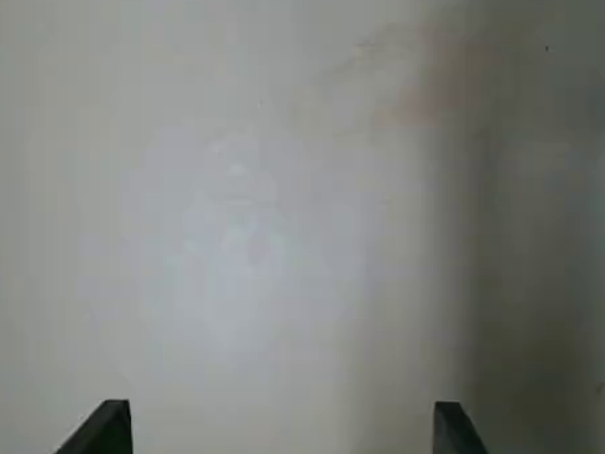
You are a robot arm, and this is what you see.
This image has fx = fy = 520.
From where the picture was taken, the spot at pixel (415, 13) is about 528 mm away.
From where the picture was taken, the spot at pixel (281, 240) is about 589 mm away.
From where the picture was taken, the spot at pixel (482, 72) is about 533 mm away.
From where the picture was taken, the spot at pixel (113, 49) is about 562 mm away.
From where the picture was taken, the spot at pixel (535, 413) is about 606 mm away.
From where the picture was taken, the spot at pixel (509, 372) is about 598 mm away.
